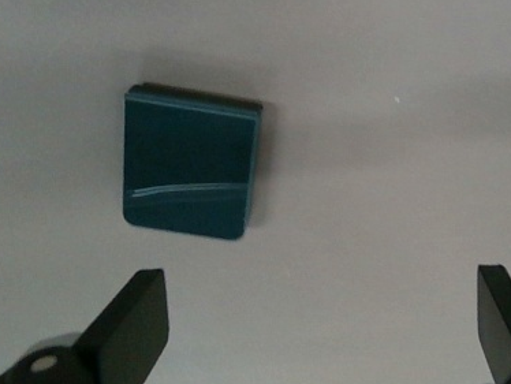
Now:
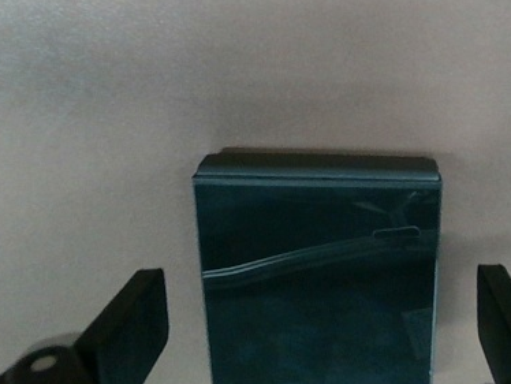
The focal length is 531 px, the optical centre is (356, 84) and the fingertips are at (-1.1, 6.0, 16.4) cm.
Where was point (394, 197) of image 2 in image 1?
[234, 120]
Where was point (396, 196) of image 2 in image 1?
[235, 120]
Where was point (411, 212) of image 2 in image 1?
[240, 130]
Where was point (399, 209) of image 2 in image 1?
[234, 128]
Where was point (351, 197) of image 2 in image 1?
[210, 117]
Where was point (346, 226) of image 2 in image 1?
[206, 132]
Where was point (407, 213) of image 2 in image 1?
[238, 130]
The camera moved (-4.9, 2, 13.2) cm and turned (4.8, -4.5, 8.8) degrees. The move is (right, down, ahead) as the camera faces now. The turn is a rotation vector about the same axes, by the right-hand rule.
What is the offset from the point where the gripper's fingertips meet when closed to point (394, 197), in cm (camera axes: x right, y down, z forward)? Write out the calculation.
Same point in image 1: (234, 120)
Lens distortion: small
Corrected for the turn = (234, 120) rotated by (-4.8, 4.5, -8.8) degrees = (286, 179)
Disparity in x = 286 - 394 = -108 px
Pixels from centre = 286 - 356 = -70 px
Depth = (focal length × move right - pixels from centre × move ahead) / disparity = (531 × (-4.9) - (-70) × 13.2) / (-108) = (-2601.9 - (-924)) / (-108) = -1677.9 / (-108) = 15.5 cm
Right of the camera = (x - centre x) × depth / focal length = (394 - 356) × 15.5 / 531 = 1.1 cm
Down from the camera = (y - centre y) × depth / focal length = (197 - 84) × 15.5 / 531 = 3.3 cm
From the fingertips = (right, down, depth) - fingertips = (1.1, 3.3, 15.5) - (-1.1, 6.0, 16.4) = (2.2, -2.7, -0.9) cm
Would the fingertips close on that exact spot? no
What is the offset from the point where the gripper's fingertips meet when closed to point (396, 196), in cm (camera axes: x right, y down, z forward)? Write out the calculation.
Same point in image 1: (235, 120)
Lens distortion: small
Corrected for the turn = (235, 120) rotated by (-4.8, 4.5, -8.8) degrees = (287, 179)
Disparity in x = 287 - 396 = -109 px
Pixels from centre = 287 - 356 = -69 px
Depth = (focal length × move right - pixels from centre × move ahead) / disparity = (531 × (-4.9) - (-69) × 13.2) / (-109) = (-2601.9 - (-910.8)) / (-109) = -1691.1 / (-109) = 15.5 cm
Right of the camera = (x - centre x) × depth / focal length = (396 - 356) × 15.5 / 531 = 1.2 cm
Down from the camera = (y - centre y) × depth / focal length = (196 - 84) × 15.5 / 531 = 3.3 cm
From the fingertips = (right, down, depth) - fingertips = (1.2, 3.3, 15.5) - (-1.1, 6.0, 16.4) = (2.3, -2.7, -0.9) cm
Would the fingertips close on that exact spot? no
